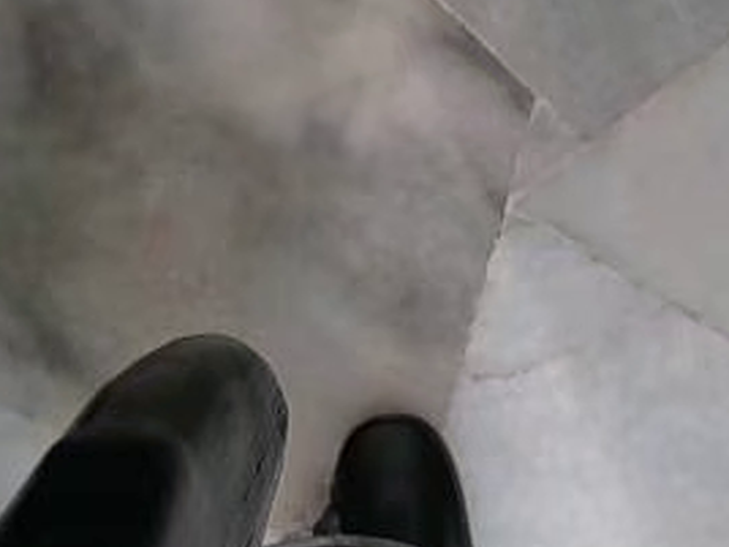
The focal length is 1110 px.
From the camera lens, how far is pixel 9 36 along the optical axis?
609 millimetres

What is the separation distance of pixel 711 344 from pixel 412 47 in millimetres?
232

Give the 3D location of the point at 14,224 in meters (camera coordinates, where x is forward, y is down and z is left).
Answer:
(0.612, -0.026, 0.192)

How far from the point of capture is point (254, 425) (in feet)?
0.312

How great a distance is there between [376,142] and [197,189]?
10.1 cm

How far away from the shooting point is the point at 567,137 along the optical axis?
0.603 metres

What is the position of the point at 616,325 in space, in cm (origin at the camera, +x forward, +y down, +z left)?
(60.7, 2.9, -13.9)

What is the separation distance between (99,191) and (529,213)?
0.236m

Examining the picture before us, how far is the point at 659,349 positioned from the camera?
60.7 centimetres

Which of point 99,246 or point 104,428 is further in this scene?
point 99,246

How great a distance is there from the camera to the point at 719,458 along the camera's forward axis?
0.609 m

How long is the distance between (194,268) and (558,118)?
8.50 inches

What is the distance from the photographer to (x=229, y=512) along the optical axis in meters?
0.083

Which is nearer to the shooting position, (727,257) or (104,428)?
(104,428)

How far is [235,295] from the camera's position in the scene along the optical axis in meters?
0.611

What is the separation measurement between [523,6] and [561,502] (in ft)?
0.896

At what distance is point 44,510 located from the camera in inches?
2.71

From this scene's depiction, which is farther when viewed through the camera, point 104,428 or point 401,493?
point 401,493

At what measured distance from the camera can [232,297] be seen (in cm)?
61.1

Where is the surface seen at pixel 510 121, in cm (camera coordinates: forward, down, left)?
(60.4, -8.2, -7.9)

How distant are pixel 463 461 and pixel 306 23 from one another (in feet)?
0.837
